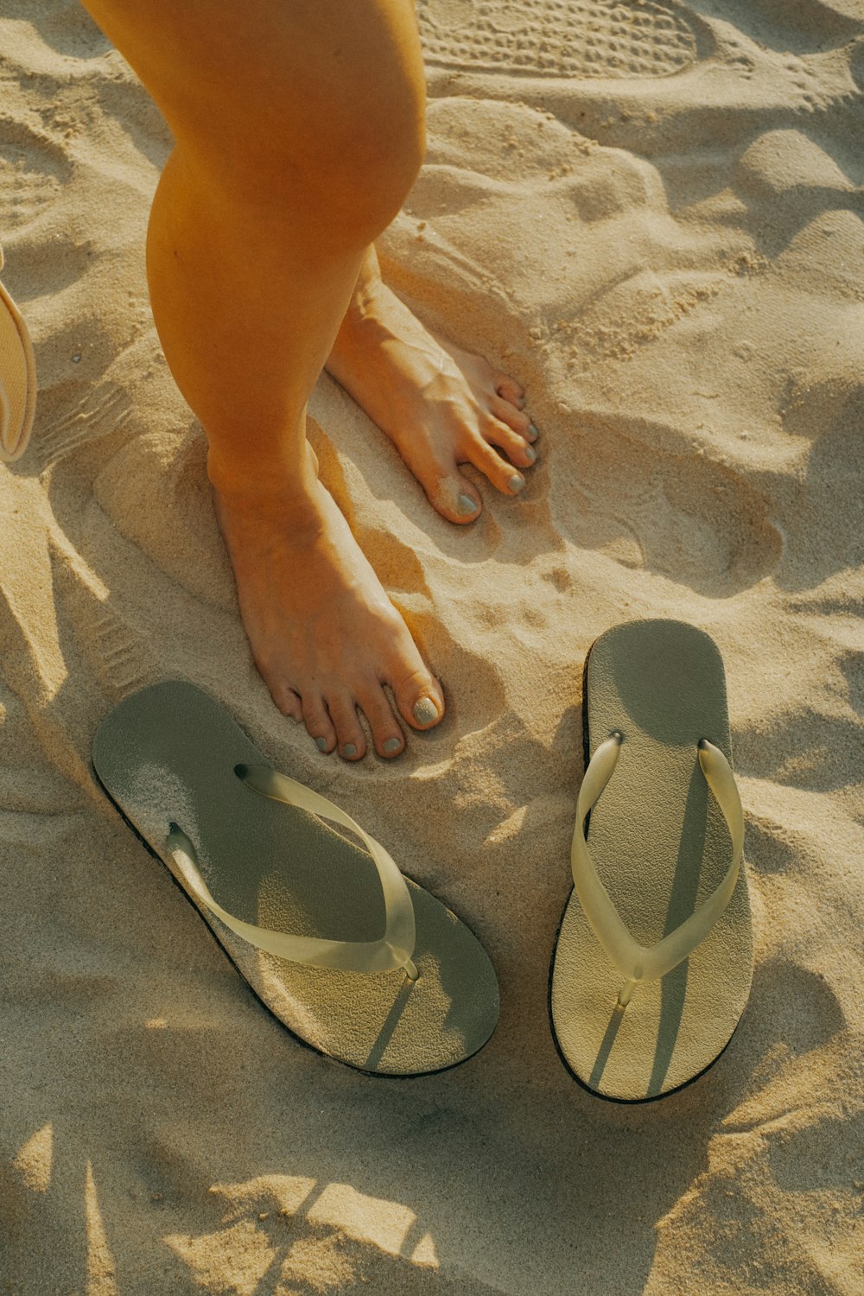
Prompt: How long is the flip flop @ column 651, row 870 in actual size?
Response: around 256 mm

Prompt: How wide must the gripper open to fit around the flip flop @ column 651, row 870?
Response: around 92 mm

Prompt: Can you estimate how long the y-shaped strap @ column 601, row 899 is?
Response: around 142 mm

